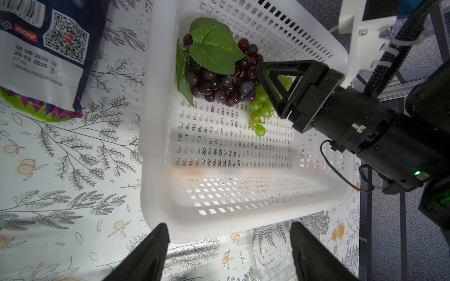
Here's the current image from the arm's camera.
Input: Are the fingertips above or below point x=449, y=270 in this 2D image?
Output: Above
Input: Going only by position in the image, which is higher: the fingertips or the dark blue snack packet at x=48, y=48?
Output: The dark blue snack packet at x=48, y=48
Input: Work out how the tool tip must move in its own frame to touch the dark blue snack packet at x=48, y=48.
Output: Left 6.1 inches / up 3.6 inches / forward 3.7 inches
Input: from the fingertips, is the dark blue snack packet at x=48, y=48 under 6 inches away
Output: No
